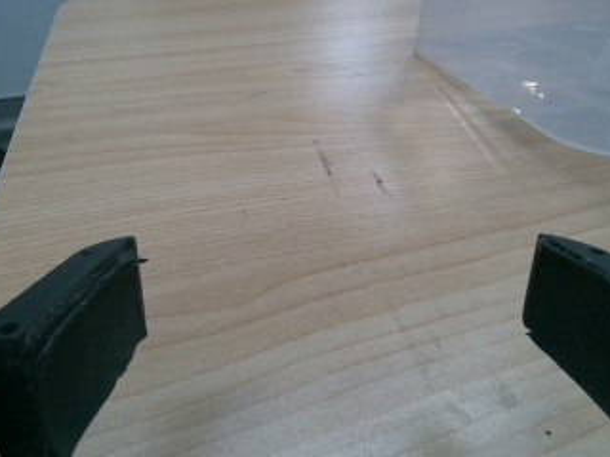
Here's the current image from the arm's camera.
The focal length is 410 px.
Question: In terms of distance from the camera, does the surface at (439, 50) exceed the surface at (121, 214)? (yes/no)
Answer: Yes.

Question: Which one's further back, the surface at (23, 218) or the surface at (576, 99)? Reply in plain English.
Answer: The surface at (576, 99) is more distant.

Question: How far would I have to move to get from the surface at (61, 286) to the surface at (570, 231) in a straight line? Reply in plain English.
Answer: It comes to 24.1cm.

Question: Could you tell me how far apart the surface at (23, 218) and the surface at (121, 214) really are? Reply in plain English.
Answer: approx 5.0cm

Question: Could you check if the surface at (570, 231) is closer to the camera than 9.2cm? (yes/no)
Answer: No.

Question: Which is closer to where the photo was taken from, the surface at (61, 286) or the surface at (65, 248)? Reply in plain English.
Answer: Should be the surface at (61, 286).

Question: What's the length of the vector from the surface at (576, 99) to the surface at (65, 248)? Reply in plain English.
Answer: About 30.6cm apart.

